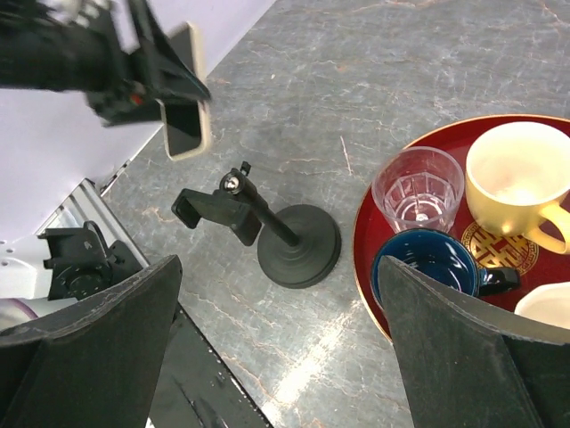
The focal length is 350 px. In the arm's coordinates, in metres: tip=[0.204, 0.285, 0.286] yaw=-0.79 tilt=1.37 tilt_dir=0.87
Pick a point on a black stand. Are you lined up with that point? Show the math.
Black stand: pixel (298, 244)
Where the gripper would land, going straight down: (381, 344)
Offset right in the picture ≈ -0.083 m
Offset up in the picture ≈ 0.121 m
Picture right, in the arm's axes = (cos(yaw), sin(yaw)) = (cos(-0.79), sin(-0.79)) = (0.704, -0.710)
Picture up, in the arm's axes = (-sin(yaw), cos(yaw)) = (0.710, 0.704)
Move = offset right × picture right + offset up × picture up = -0.083 × (0.704, -0.710) + 0.121 × (0.710, 0.704) = (0.027, 0.144) m
Target = tip + move = (0.204, 0.285) + (0.027, 0.144) = (0.231, 0.429) m
Length of the move = √(0.027² + 0.144²) = 0.147 m
Lined up (within 0.02 m)? 0.147 ≥ 0.02, so no
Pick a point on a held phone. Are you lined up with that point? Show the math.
Held phone: pixel (188, 107)
Where the gripper would land, going straight down: (381, 344)
Offset right in the picture ≈ -0.155 m
Offset up in the picture ≈ 0.242 m
Picture right, in the arm's axes = (cos(yaw), sin(yaw)) = (cos(-0.79), sin(-0.79)) = (0.704, -0.710)
Picture up, in the arm's axes = (-sin(yaw), cos(yaw)) = (0.710, 0.704)
Move = offset right × picture right + offset up × picture up = -0.155 × (0.704, -0.710) + 0.242 × (0.710, 0.704) = (0.063, 0.280) m
Target = tip + move = (0.204, 0.285) + (0.063, 0.280) = (0.267, 0.565) m
Length of the move = √(0.063² + 0.280²) = 0.287 m
Lined up (within 0.02 m)? 0.287 ≥ 0.02, so no
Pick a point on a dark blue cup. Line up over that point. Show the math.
Dark blue cup: pixel (437, 267)
Where the gripper would land, going straight down: (381, 344)
Offset right in the picture ≈ 0.070 m
Offset up in the picture ≈ 0.069 m
Picture right, in the arm's axes = (cos(yaw), sin(yaw)) = (cos(-0.79), sin(-0.79)) = (0.704, -0.710)
Picture up, in the arm's axes = (-sin(yaw), cos(yaw)) = (0.710, 0.704)
Move = offset right × picture right + offset up × picture up = 0.070 × (0.704, -0.710) + 0.069 × (0.710, 0.704) = (0.098, -0.001) m
Target = tip + move = (0.204, 0.285) + (0.098, -0.001) = (0.302, 0.284) m
Length of the move = √(0.098² + (-0.001)²) = 0.098 m
Lined up to begin with (within 0.02 m)? 0.098 ≥ 0.02, so no
